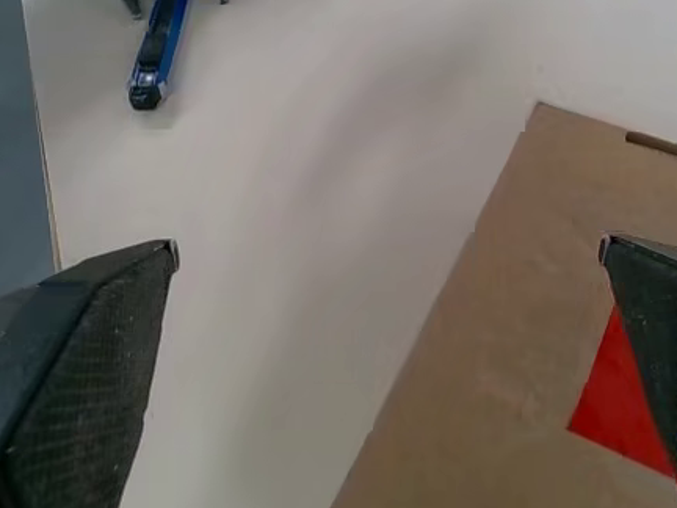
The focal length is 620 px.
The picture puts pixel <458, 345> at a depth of 15.0 centimeters.
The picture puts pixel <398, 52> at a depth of 26.7 centimeters.
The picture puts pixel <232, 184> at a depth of 24.5 centimeters.
